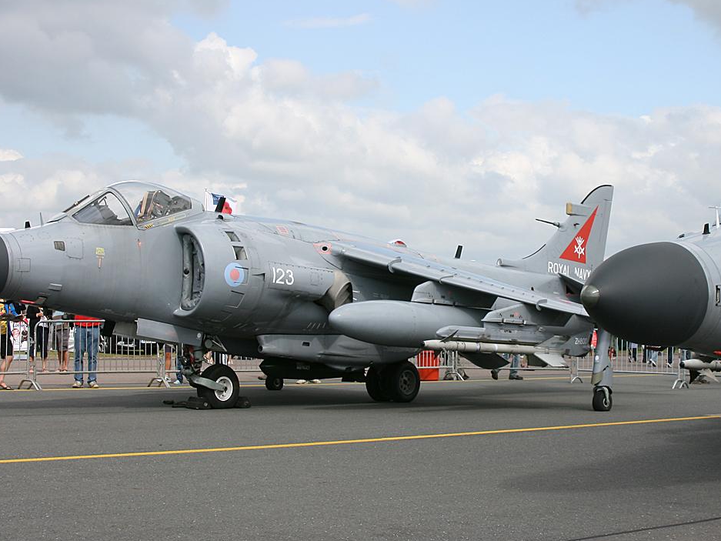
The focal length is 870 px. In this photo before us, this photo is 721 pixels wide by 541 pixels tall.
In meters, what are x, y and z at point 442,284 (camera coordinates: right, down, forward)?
(1.33, 0.23, 14.08)

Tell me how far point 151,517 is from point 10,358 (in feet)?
41.2

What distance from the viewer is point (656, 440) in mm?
9730

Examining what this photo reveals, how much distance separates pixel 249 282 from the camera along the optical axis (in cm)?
1249

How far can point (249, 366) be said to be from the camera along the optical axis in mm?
22813

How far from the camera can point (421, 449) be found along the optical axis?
8.70 metres

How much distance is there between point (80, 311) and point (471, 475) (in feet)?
22.3

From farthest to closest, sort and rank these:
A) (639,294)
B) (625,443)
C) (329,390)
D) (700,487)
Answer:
1. (329,390)
2. (625,443)
3. (700,487)
4. (639,294)

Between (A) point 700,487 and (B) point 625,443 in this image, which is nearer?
(A) point 700,487

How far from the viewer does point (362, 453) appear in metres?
8.36

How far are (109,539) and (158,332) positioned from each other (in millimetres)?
7764

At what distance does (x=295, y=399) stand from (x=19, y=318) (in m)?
5.41

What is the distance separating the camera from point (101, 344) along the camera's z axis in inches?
799

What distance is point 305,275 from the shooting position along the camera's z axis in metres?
13.3

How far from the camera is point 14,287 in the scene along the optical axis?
1100 centimetres

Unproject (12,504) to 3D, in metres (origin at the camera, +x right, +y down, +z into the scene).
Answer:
(-2.27, 1.53, 5.76)

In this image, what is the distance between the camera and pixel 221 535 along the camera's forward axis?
497cm

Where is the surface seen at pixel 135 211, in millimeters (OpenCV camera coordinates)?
(-3168, -834, 12446)

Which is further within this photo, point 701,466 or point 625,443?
point 625,443

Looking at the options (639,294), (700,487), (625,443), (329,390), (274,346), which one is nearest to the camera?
(639,294)

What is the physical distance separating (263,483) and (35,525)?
190 cm

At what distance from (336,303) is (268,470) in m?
6.52

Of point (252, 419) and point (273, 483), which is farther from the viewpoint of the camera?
point (252, 419)
